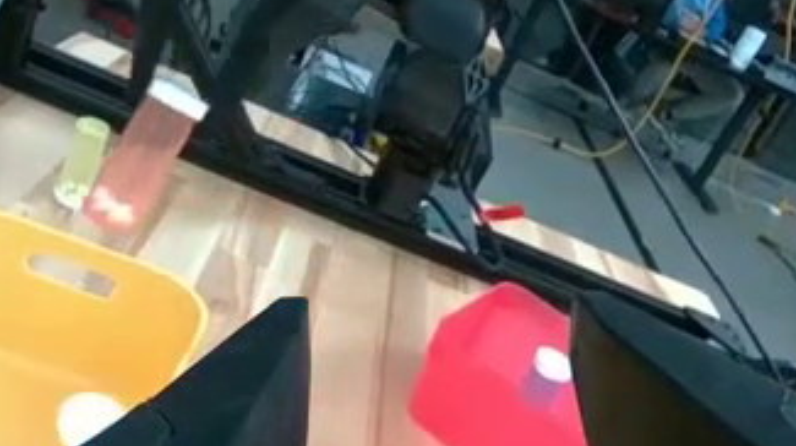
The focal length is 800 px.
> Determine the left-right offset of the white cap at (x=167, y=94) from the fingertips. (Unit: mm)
left 94 mm
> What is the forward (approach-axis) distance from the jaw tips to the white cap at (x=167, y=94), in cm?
20.5 cm
